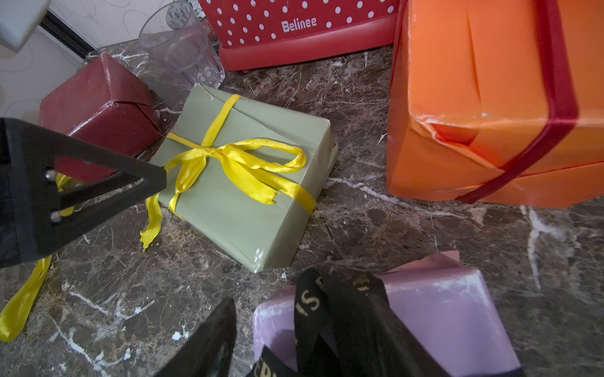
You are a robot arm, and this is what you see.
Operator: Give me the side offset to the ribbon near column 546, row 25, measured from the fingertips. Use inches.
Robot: right by 5.0
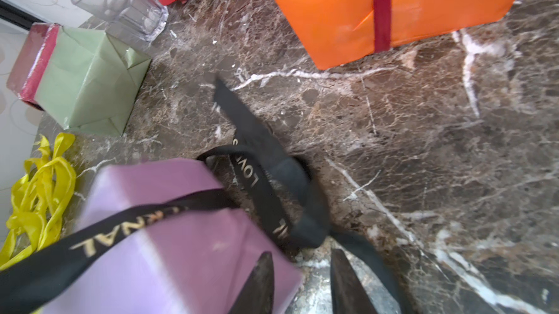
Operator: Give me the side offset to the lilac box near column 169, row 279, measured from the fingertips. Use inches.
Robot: left by 2.6
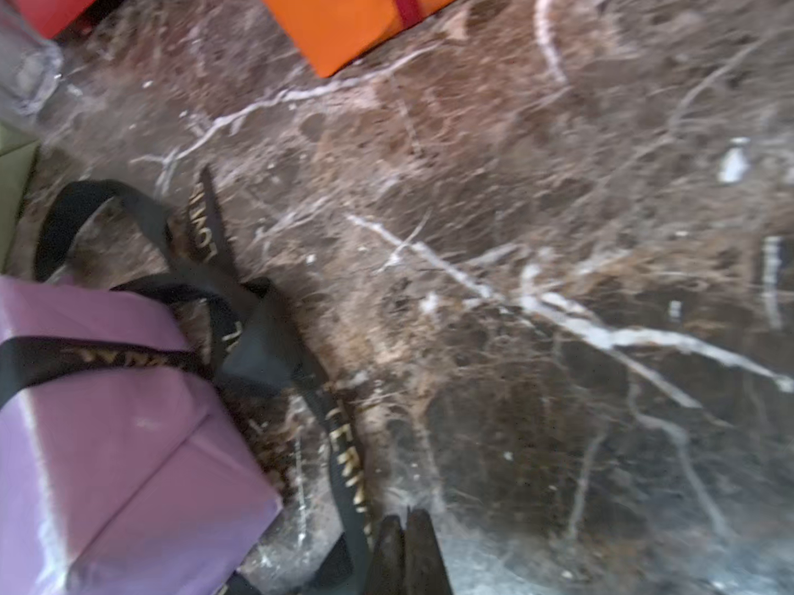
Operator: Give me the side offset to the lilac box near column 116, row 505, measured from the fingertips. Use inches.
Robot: left by 3.5
